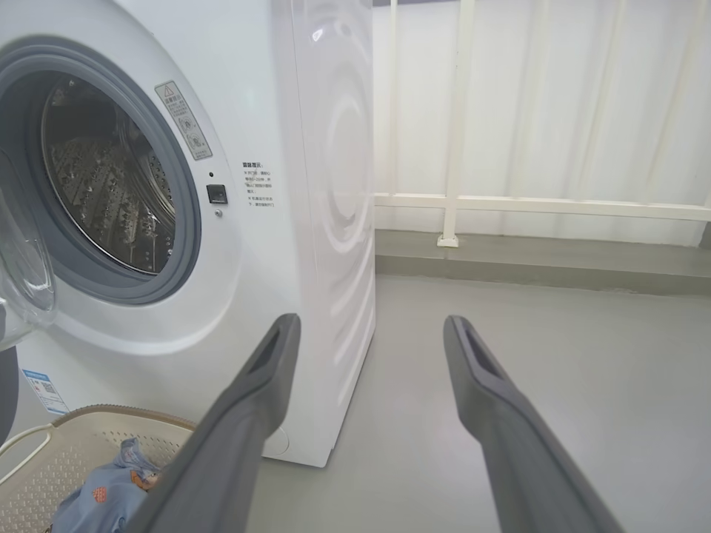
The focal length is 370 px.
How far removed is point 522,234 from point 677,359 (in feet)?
2.240

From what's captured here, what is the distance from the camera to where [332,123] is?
1.655ft

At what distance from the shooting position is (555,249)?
1265mm

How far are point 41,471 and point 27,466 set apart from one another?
24mm

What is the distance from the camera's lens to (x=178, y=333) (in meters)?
0.540

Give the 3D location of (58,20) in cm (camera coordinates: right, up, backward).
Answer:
(-31.5, 26.1, -39.1)

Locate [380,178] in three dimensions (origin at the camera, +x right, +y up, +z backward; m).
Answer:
(0.089, 0.327, -1.381)

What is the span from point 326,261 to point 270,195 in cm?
14.8

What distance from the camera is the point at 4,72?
0.433m

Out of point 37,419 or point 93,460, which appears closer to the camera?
point 93,460

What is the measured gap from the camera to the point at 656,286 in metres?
1.084

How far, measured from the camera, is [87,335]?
577 mm

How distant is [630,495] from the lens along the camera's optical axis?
528mm

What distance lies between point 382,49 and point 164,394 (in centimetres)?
116.9

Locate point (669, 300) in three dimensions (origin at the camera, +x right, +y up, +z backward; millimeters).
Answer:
(943, -102, -1056)

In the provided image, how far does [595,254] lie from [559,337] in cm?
46.7

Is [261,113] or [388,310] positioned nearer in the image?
[261,113]

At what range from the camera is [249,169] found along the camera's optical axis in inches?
15.31

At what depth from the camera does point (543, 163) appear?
1.241 meters

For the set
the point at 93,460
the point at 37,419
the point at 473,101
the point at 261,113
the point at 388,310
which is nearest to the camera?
the point at 261,113

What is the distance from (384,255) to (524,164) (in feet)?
1.861

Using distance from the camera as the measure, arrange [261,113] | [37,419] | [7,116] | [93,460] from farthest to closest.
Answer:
1. [37,419]
2. [93,460]
3. [7,116]
4. [261,113]
